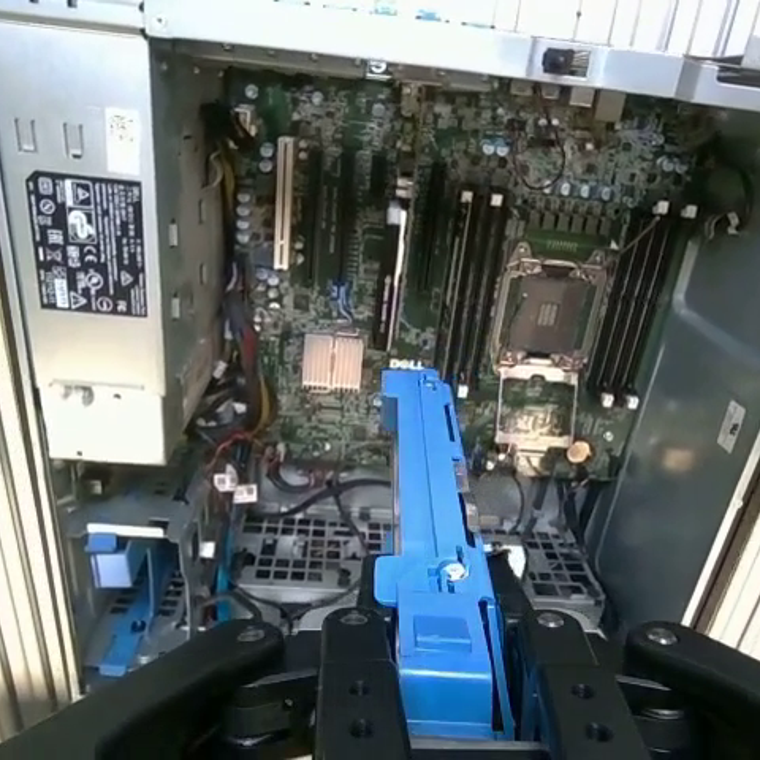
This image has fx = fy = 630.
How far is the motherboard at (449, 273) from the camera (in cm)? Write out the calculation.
Actual size ≈ 30.9 cm
Edges: (238, 263), (663, 284)
Size in pixels = sqrt((663 - 238)^2 + (284 - 263)^2) = 426 px
Distance from the camera = focal length * actual size / size in pixels = 630 * 30.9 / 426 = 45.7 cm
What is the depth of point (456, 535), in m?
0.158
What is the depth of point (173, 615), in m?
0.466
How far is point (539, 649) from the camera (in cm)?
10.6
